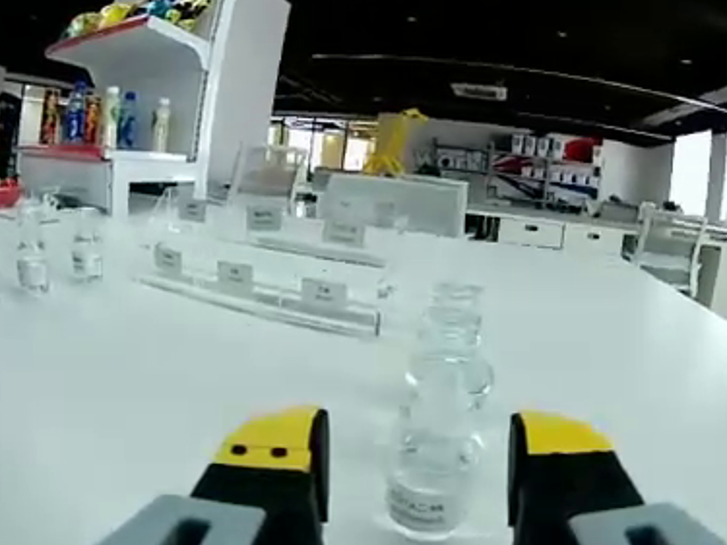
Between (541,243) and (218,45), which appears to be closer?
(218,45)

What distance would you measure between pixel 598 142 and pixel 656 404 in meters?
5.310

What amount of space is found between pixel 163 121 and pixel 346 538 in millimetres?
1291

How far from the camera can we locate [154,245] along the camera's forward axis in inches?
19.95

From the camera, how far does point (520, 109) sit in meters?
4.773

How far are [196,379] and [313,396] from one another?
0.095 metres

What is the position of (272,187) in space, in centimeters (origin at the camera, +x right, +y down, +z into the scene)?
(-53.0, -47.5, 226.6)

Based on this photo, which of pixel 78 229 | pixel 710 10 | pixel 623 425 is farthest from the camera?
pixel 710 10

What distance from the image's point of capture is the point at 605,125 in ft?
14.676

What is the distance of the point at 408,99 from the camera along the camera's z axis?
5430mm

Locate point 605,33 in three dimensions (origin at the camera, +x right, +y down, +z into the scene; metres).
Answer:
(2.408, -2.378, 3.053)

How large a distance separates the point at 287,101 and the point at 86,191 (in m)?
4.970

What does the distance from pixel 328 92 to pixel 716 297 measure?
17.556 feet

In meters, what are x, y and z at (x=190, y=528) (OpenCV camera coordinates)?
(-0.031, 0.044, 0.055)

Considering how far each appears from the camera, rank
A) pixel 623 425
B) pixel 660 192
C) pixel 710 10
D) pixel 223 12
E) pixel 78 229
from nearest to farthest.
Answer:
pixel 623 425 < pixel 78 229 < pixel 223 12 < pixel 710 10 < pixel 660 192

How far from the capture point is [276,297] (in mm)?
452

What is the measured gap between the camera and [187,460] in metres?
0.209

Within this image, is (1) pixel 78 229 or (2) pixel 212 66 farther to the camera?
(2) pixel 212 66

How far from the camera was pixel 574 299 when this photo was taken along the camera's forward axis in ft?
1.986

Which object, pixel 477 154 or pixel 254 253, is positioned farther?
pixel 477 154

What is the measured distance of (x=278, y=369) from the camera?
0.339 metres

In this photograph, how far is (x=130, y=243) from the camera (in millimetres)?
695

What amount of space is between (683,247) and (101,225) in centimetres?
290.0
